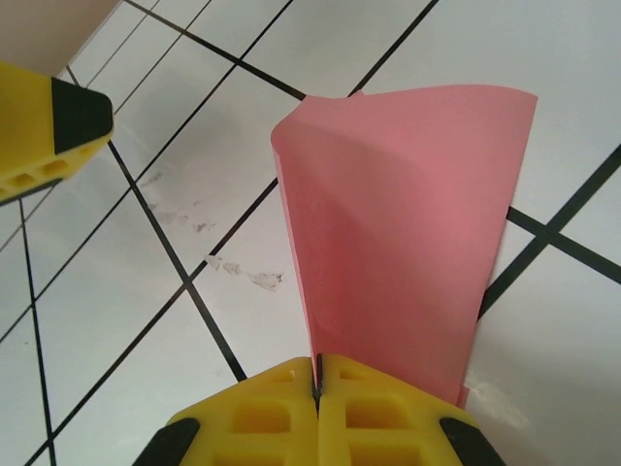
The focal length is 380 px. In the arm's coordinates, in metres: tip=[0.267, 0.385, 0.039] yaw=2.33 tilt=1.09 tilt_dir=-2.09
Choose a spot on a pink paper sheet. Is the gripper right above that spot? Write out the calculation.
Pink paper sheet: pixel (398, 180)
Going straight down, the gripper lands at: (363, 394)
Error right in the image ≈ 0.022 m
Error up in the image ≈ 0.067 m
Image right, in the arm's axes = (cos(yaw), sin(yaw)) = (cos(2.33), sin(2.33)) = (-0.688, 0.725)
Image up, in the arm's axes = (-sin(yaw), cos(yaw)) = (-0.725, -0.688)
Move = error right * image right + error up * image up = 0.022 * (-0.688, 0.725) + 0.067 * (-0.725, -0.688) = (-0.064, -0.030) m
Target = tip + move = (0.267, 0.385) + (-0.064, -0.030) = (0.203, 0.355) m
Length of the move = sqrt((-0.064)^2 + (-0.030)^2) = 0.071 m
Lined up (within 0.02 m)? 0.071 >= 0.02, so no
